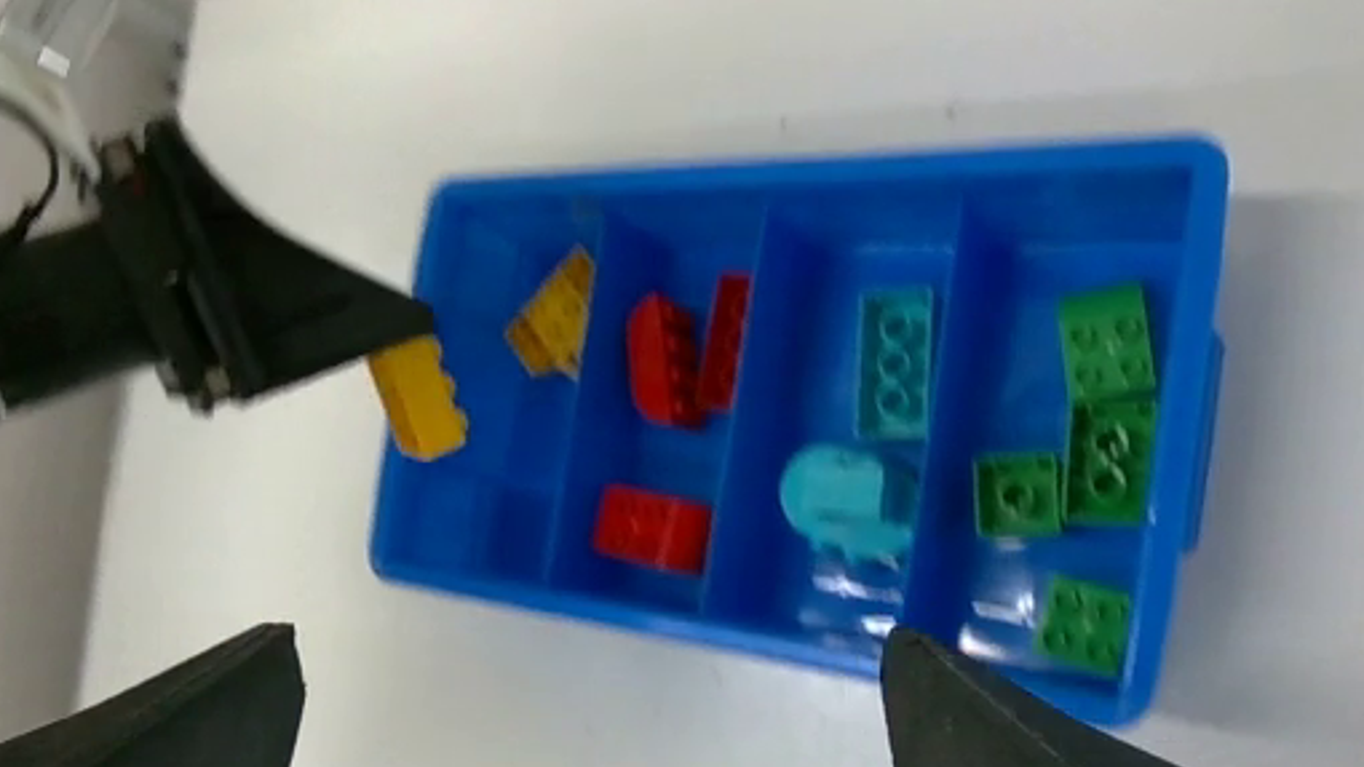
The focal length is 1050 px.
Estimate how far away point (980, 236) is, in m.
0.42
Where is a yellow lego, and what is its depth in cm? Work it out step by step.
Position in the image: (429, 426)
Endpoints: (401, 346), (439, 454)
Size in the image = √((439 - 401)² + (454 - 346)²) = 114 px
Physical size ≈ 4.5 cm
Depth = focal length · physical size / size in the image = 1050 · 4.5 / 114 = 41.4 cm
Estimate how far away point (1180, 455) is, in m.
0.34
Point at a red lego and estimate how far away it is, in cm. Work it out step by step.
Position in the image: (643, 527)
Endpoints: (644, 565), (659, 495)
Size in the image = √((659 - 644)² + (565 - 495)²) = 72 px
Physical size ≈ 3.2 cm
Depth = focal length · physical size / size in the image = 1050 · 3.2 / 72 = 46.7 cm
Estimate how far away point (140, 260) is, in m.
0.35
